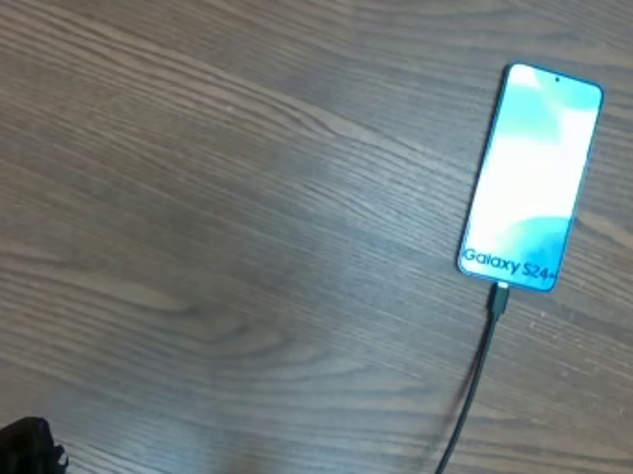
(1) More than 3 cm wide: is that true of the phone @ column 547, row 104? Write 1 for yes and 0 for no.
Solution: 1
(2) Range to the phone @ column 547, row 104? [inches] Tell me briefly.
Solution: The camera is separated from the phone @ column 547, row 104 by 17.0 in.
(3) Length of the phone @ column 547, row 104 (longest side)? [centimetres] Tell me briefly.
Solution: The estimate for the length of the phone @ column 547, row 104 is 15.4 cm.
